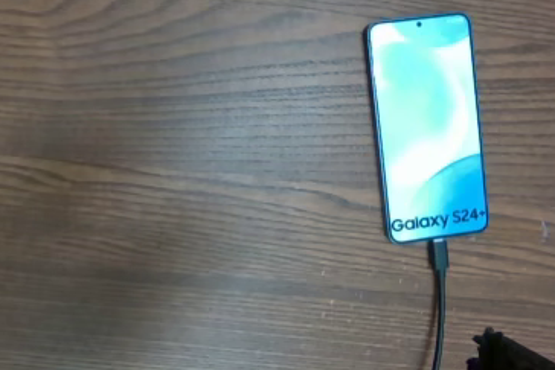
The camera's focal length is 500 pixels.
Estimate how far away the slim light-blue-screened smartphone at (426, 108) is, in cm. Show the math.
True size ≈ 15.5 cm
Opposite edges: (417, 18), (439, 237)
Apparent size = sqrt((439 - 417)^2 + (237 - 18)^2) = 220 px
Depth = focal length * true size / apparent size = 500 * 15.5 / 220 = 35.2 cm
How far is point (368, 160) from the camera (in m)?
0.355
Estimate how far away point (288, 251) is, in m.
0.356
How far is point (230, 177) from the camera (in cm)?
34.9
